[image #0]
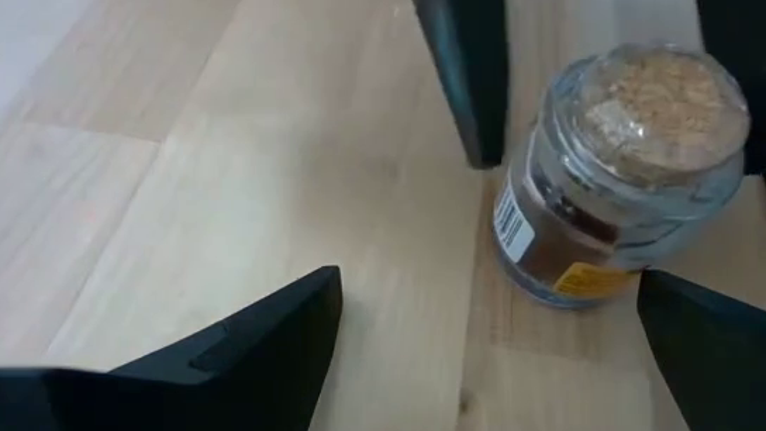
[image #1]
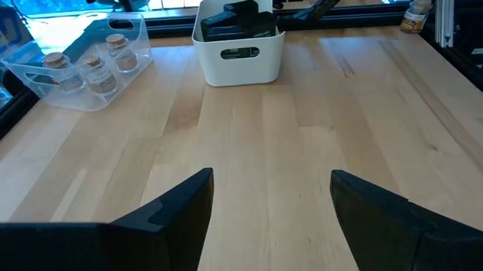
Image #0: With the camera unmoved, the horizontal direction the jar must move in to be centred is left.
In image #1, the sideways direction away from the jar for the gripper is right.
